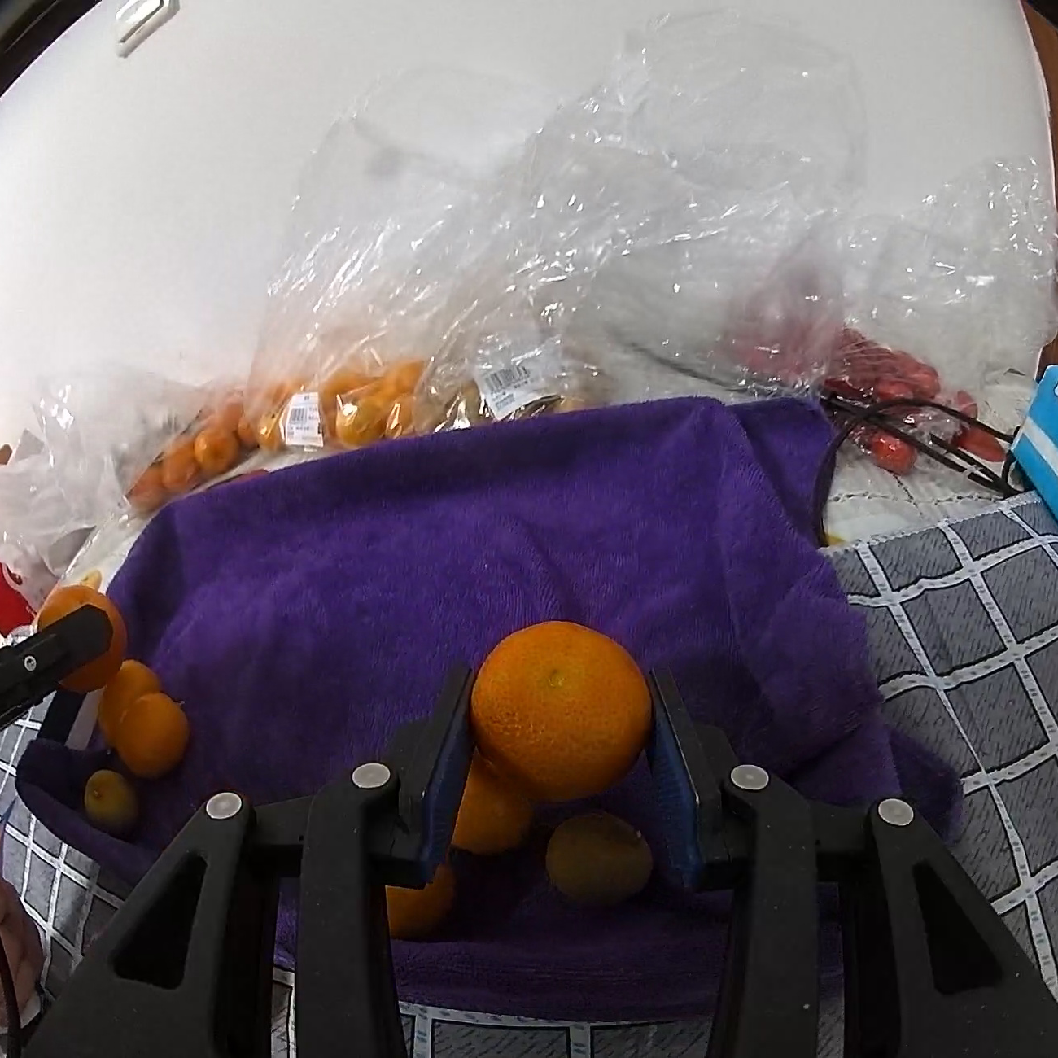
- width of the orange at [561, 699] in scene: 3.8 centimeters
